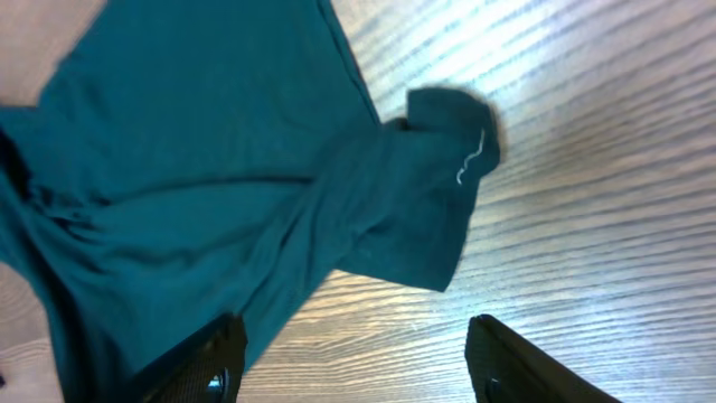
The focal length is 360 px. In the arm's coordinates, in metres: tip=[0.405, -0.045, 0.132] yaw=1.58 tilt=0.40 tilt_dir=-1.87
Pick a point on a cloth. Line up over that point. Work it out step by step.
Cloth: at (209, 177)
Going straight down, the gripper lands at: (441, 195)
Gap right in the picture ≈ -0.183 m
Gap up in the picture ≈ -0.009 m (measured parallel to the ground, though from here the point appears above the landing spot)
Picture right, in the arm's axes = (cos(yaw), sin(yaw)) = (cos(1.58), sin(1.58)) = (-0.009, 1.000)
Picture up, in the arm's axes = (-sin(yaw), cos(yaw)) = (-1.000, -0.009)
Move = gap right * picture right + gap up * picture up = -0.183 * (-0.009, 1.000) + (-0.009) * (-1.000, -0.009) = (0.011, -0.183) m
Goal = tip + move = (0.405, -0.045) + (0.011, -0.183) = (0.416, -0.228) m
Length of the move = sqrt(0.011^2 + (-0.183)^2) = 0.183 m
Already lined up (within 0.02 m)? 0.183 >= 0.02, so no
